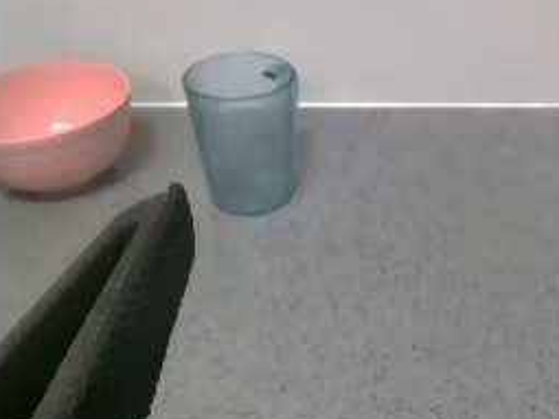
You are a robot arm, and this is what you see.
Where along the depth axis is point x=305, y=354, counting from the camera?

Maybe 462 millimeters.

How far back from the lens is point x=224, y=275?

It's about 536 millimeters away.

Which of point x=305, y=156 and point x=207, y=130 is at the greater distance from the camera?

Point x=305, y=156 sits farther back.

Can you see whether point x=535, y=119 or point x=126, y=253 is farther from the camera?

Point x=535, y=119, I'd say.

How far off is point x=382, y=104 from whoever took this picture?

Estimated at 747 millimeters.

